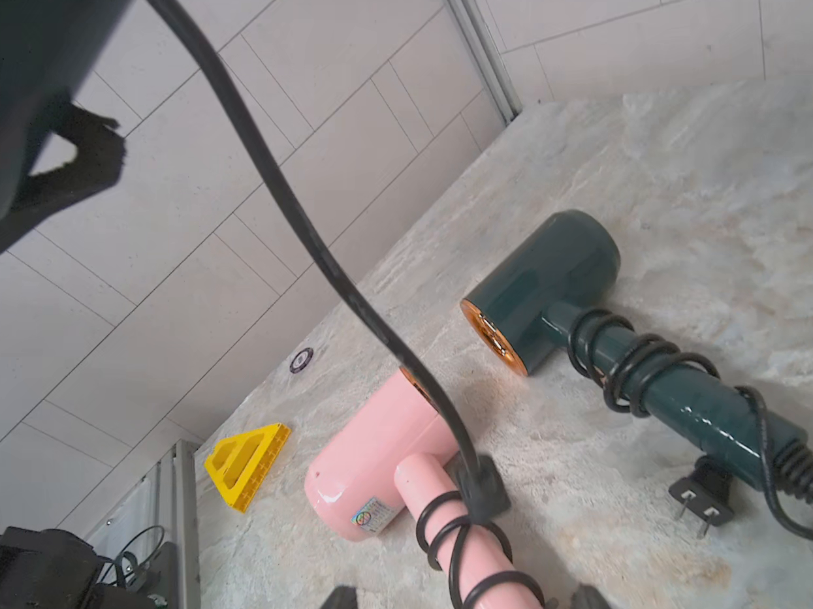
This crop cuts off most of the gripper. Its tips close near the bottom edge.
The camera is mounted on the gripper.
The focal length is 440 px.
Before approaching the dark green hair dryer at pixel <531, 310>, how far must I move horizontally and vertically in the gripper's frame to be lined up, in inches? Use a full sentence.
The sideways and vertical offset from the gripper's axis to the dark green hair dryer at pixel <531, 310> is 1.9 inches to the right and 1.2 inches down.
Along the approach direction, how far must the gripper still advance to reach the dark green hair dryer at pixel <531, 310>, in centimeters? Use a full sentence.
The remaining forward travel before the fingers are even with the dark green hair dryer at pixel <531, 310> is 23.9 centimeters.
